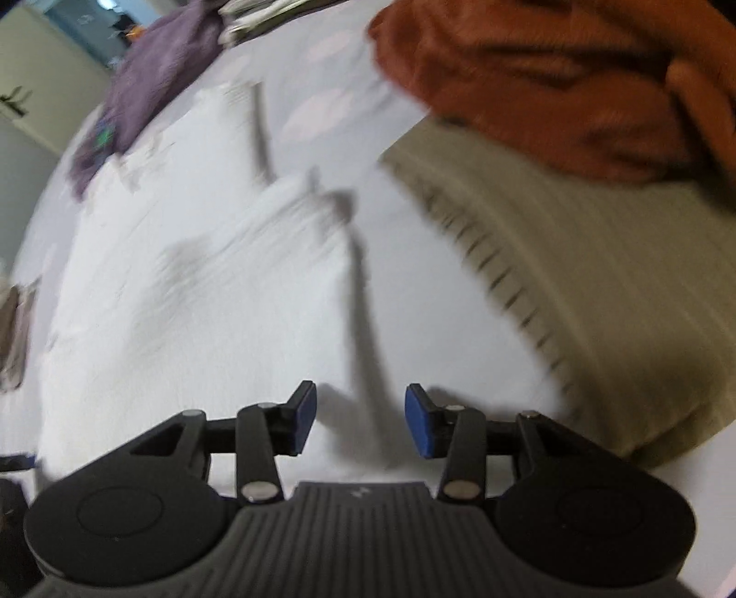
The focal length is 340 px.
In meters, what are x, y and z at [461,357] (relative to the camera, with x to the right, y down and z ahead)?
(0.053, 0.027, 0.181)

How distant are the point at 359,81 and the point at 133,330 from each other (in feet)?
1.102

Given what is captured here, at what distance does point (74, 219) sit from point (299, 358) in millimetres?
633

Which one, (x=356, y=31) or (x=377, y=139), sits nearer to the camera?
(x=377, y=139)

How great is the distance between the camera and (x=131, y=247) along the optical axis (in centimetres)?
33.8

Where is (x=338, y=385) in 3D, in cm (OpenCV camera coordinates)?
(-1.5, 4.6, 20.1)

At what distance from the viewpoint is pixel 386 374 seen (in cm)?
19.3

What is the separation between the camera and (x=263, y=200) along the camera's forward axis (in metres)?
0.275

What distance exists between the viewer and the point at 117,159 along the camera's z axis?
0.437 metres

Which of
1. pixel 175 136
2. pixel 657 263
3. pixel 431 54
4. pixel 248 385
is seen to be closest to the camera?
pixel 657 263

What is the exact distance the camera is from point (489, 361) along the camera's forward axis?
0.571 feet

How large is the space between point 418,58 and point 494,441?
21.1cm

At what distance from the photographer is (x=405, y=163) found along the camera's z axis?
0.667ft

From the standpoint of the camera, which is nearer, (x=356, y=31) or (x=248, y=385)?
(x=248, y=385)

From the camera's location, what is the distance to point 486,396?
16.9 cm

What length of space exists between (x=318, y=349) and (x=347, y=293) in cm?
4.0

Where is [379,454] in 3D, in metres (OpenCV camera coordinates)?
(0.009, 0.082, 0.179)

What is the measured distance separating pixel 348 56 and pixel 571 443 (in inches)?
16.13

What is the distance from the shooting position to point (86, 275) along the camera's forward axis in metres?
0.377

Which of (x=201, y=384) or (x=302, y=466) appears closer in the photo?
(x=302, y=466)

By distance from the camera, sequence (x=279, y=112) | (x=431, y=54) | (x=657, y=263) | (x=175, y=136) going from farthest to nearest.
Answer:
(x=175, y=136), (x=279, y=112), (x=431, y=54), (x=657, y=263)

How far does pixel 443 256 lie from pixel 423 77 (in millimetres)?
114

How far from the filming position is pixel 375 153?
0.249 meters
